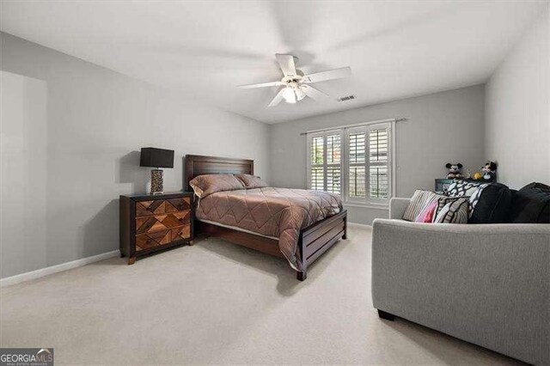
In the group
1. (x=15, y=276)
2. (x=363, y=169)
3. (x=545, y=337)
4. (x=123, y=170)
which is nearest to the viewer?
(x=545, y=337)

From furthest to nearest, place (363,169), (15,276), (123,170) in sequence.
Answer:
(363,169) > (123,170) > (15,276)

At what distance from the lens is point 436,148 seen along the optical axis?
3408 millimetres

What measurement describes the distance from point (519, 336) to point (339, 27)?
2.48 meters

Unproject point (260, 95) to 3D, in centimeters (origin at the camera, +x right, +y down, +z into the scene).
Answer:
(-24, -150, 344)

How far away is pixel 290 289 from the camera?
190 centimetres

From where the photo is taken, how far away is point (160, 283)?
6.55 ft

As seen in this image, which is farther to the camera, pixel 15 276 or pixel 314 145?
pixel 314 145

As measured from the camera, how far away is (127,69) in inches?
104

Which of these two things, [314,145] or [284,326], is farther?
[314,145]

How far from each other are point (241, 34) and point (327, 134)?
3.01 metres

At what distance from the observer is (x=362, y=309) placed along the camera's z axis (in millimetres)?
1609

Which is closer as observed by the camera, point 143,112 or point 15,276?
point 15,276

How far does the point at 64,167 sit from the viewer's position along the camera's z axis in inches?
90.0

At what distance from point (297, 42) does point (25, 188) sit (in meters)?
3.17

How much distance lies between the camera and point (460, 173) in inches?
126

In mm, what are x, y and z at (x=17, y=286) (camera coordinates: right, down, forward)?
(-2487, 1001, 1930)

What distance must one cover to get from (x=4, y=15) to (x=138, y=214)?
6.87ft

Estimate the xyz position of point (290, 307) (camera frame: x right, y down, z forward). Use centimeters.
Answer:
(12, 102, 165)

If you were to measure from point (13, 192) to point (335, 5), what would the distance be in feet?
11.4

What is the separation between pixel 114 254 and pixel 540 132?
15.6 feet

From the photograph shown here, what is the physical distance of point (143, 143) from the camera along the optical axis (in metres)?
2.96

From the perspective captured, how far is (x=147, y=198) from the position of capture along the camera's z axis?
2.54 m
